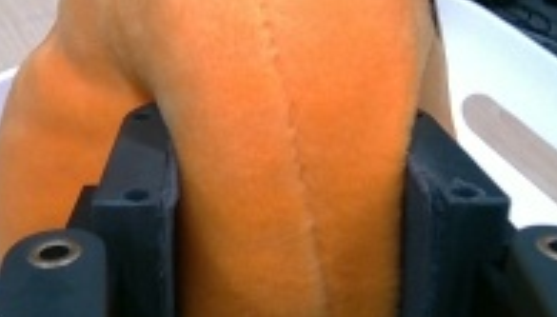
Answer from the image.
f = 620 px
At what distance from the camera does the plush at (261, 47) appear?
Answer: about 7.4 centimetres
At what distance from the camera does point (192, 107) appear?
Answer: about 7.7 centimetres
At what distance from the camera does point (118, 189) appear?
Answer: about 7.1 centimetres
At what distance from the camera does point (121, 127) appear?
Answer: about 8.6 centimetres
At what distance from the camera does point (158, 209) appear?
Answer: about 6.9 centimetres
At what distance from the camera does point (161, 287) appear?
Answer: about 7.1 centimetres
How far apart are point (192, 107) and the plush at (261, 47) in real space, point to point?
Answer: about 1.1 centimetres
